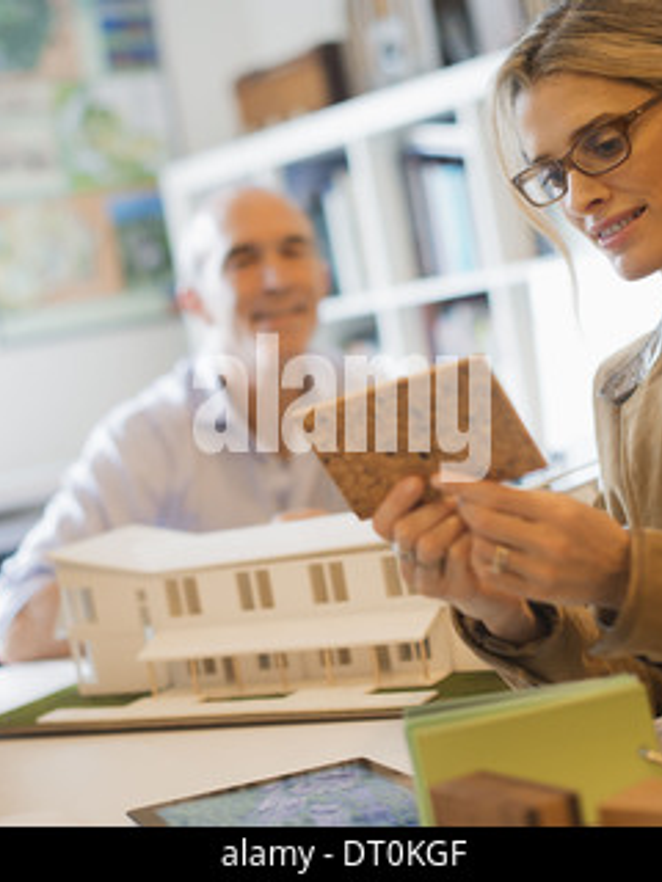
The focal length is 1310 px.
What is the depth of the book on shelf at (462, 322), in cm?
363.1
